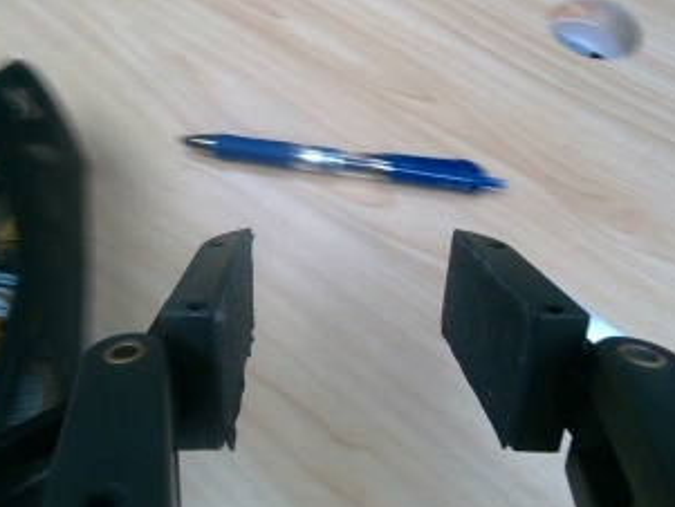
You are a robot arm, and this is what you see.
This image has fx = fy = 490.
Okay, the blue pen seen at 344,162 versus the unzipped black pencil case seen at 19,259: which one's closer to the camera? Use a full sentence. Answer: In the depth comparison of the blue pen seen at 344,162 and the unzipped black pencil case seen at 19,259, the closer one is the unzipped black pencil case.
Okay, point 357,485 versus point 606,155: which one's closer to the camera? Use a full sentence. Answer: In the depth comparison of point 357,485 and point 606,155, the closer one is point 357,485.
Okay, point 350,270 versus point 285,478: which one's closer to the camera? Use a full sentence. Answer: In the depth comparison of point 350,270 and point 285,478, the closer one is point 285,478.
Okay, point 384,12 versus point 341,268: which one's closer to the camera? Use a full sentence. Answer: In the depth comparison of point 384,12 and point 341,268, the closer one is point 341,268.
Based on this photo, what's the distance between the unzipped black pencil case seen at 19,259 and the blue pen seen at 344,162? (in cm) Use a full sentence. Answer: The Euclidean distance from the unzipped black pencil case seen at 19,259 to the blue pen seen at 344,162 measures 13.5 centimetres.
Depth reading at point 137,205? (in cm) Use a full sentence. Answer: Relative to the camera, point 137,205 sits at a depth of 21.4 centimetres.
